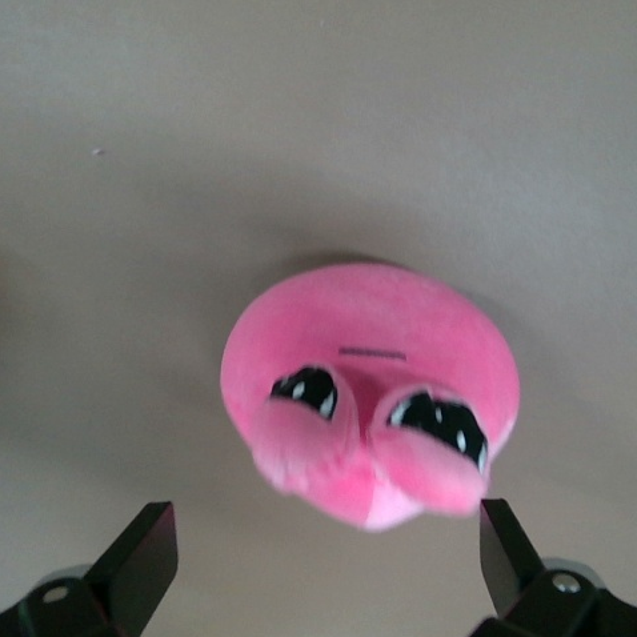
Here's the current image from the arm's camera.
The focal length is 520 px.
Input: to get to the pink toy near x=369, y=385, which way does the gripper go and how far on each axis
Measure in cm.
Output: right: 1.5, up: 2.0, forward: 8.4
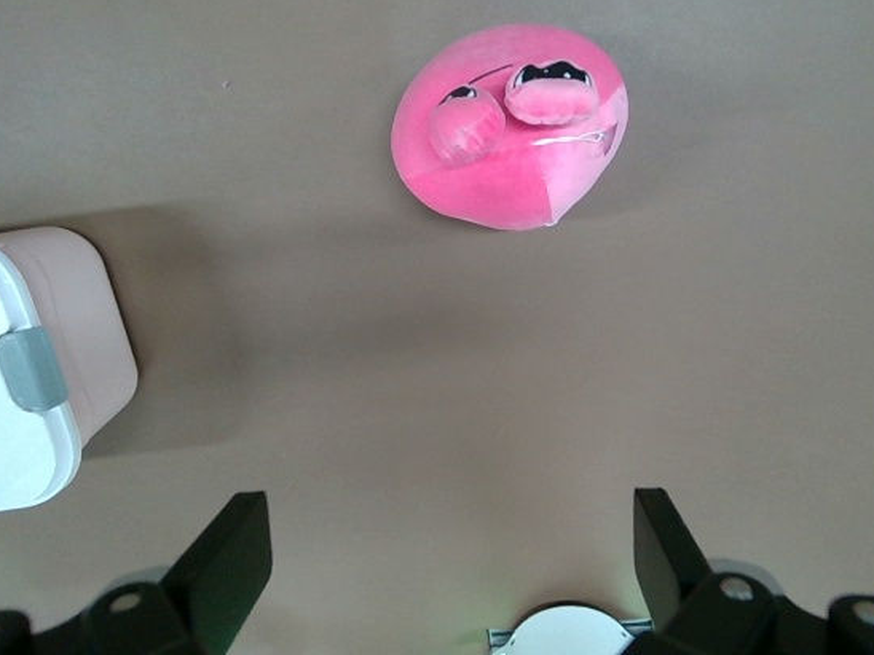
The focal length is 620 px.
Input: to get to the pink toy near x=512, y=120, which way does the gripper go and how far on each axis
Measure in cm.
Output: right: 2.5, up: 13.1, forward: 24.7
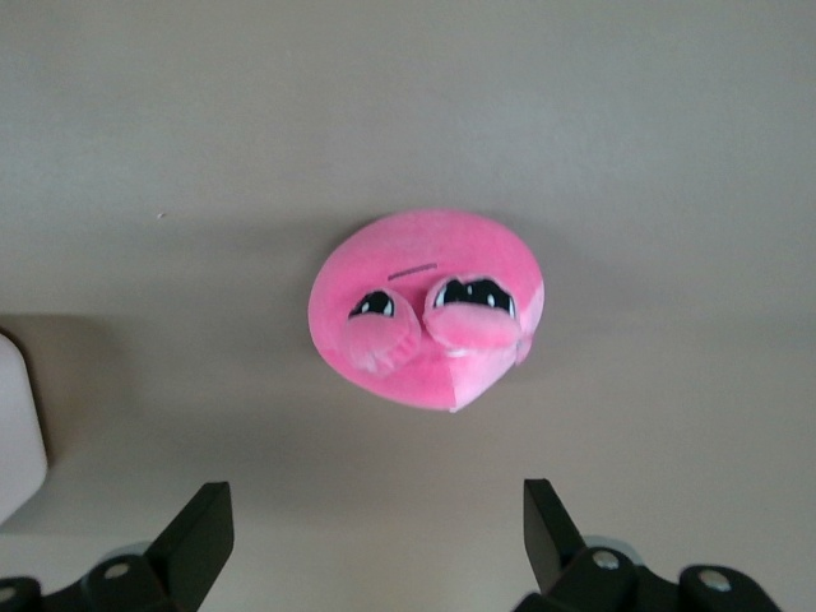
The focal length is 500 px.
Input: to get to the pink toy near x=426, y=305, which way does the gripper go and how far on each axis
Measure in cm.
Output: right: 2.1, up: 4.6, forward: 13.9
